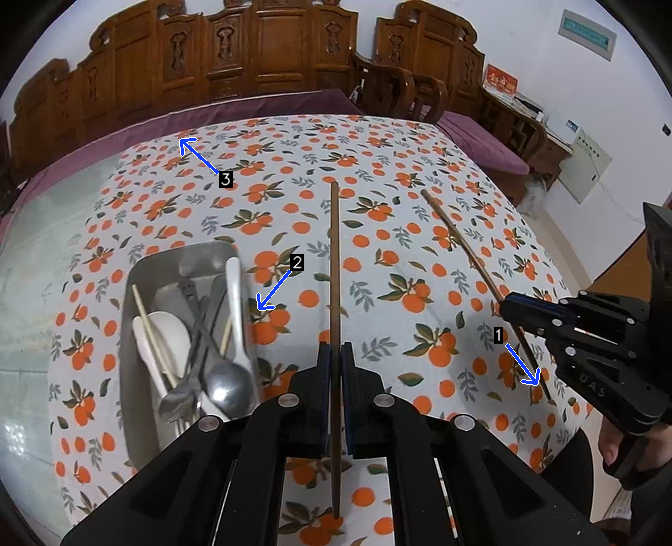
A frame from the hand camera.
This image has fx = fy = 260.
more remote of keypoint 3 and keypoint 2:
keypoint 3
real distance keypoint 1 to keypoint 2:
35.6 centimeters
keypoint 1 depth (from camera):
24.4 centimeters
